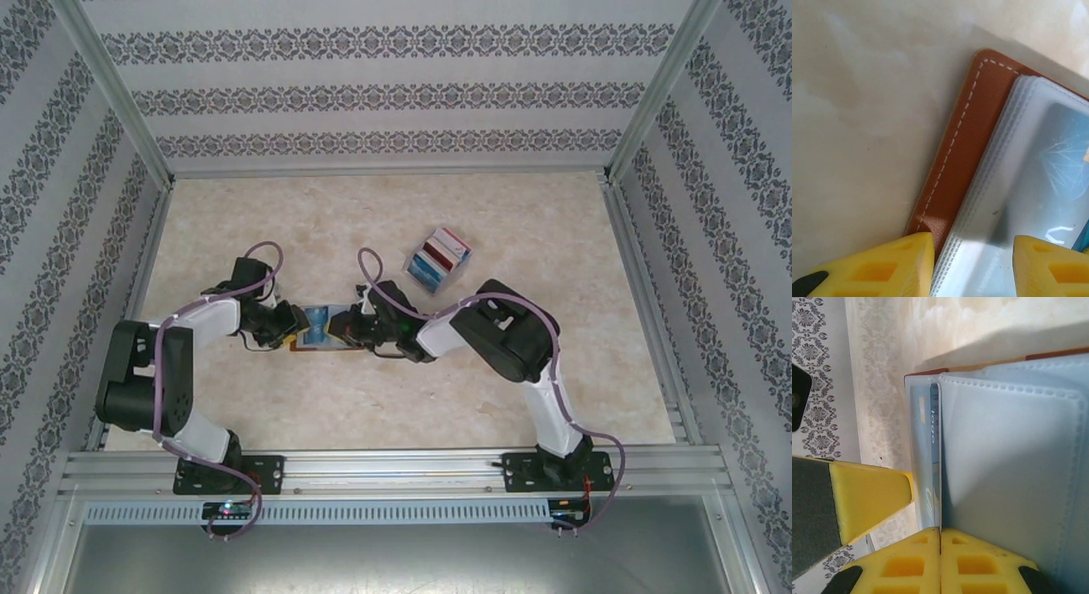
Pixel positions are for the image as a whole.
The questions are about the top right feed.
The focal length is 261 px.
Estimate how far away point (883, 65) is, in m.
0.067
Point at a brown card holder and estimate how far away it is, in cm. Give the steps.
Location: (963, 143)
Opposite edges: (911, 233), (1011, 59)
Size in pixels = √((1011 - 911)² + (233 - 59)²) = 201 px
Physical size ≈ 6.7 cm
Distance = focal length · physical size / size in pixels = 261 · 6.7 / 201 = 8.7 cm
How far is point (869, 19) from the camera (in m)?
0.062
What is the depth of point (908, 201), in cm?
8.6
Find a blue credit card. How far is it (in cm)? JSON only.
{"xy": [1075, 176], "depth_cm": 9.6}
